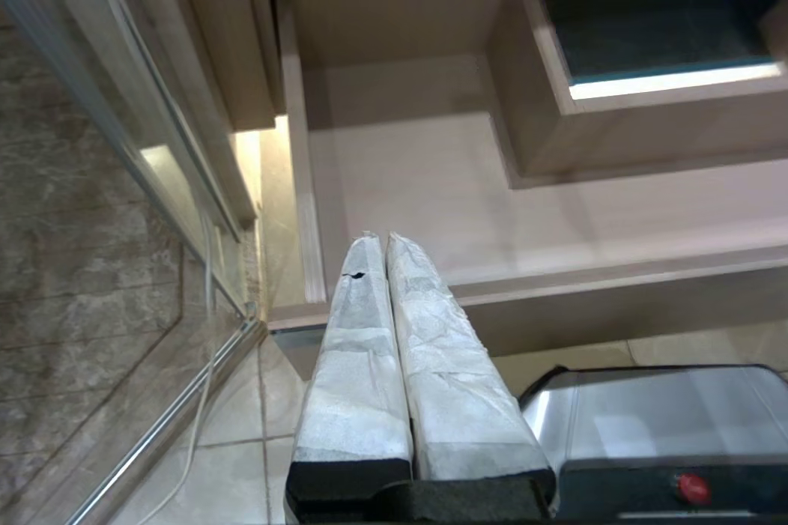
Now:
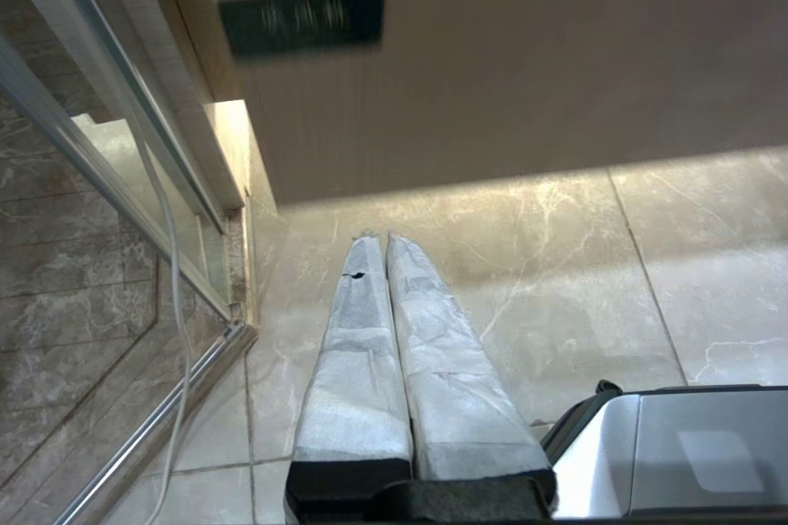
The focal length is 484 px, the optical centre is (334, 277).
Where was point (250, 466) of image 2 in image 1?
[263, 442]
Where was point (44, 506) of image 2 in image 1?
[90, 473]
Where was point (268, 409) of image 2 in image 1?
[278, 393]
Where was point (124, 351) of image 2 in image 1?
[154, 343]
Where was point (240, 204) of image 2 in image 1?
[253, 217]
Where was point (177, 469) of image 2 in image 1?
[200, 444]
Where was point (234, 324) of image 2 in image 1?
[249, 320]
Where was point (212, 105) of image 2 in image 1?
[234, 135]
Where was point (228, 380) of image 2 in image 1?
[244, 368]
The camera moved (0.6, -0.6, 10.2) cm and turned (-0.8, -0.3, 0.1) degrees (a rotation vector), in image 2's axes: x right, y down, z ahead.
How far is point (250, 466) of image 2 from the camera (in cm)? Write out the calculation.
In image 1: (263, 442)
Lens distortion: small
Without the rotation = (263, 442) rotated by (0.8, 0.3, -0.1) degrees = (266, 434)
Shift in y = 434 − 466 = -32 px
Pixels from centre = 434 − 277 = 157 px
Depth = (focal length × move down − pixels from centre × move ahead) ÷ shift = (484 × (-0.6) − 157 × 10.2) ÷ (-32) = (-290.4 − 1601.4) ÷ (-32) = -1891.8 ÷ (-32) = 59.1 cm
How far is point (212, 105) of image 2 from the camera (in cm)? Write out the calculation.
In image 1: (234, 135)
Lens distortion: small
Without the rotation = (234, 135) rotated by (0.8, 0.3, -0.1) degrees = (236, 128)
Shift in x = 236 − 212 = 24 px
Pixels from centre = 236 − 334 = -98 px
Depth = (focal length × move right − pixels from centre × move ahead) ÷ shift = (484 × 0.6 − (-98) × 10.2) ÷ 24 = (290.4 − (-999.6)) ÷ 24 = 1290 ÷ 24 = 53.8 cm
